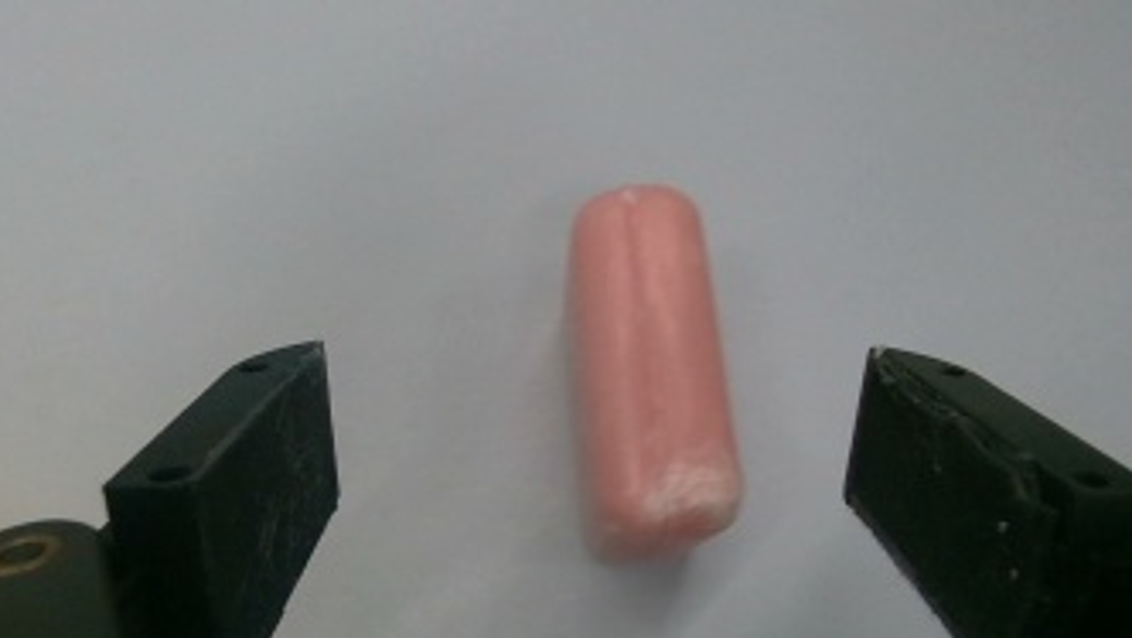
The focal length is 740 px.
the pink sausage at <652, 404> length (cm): 7.7
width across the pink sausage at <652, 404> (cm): 3.0
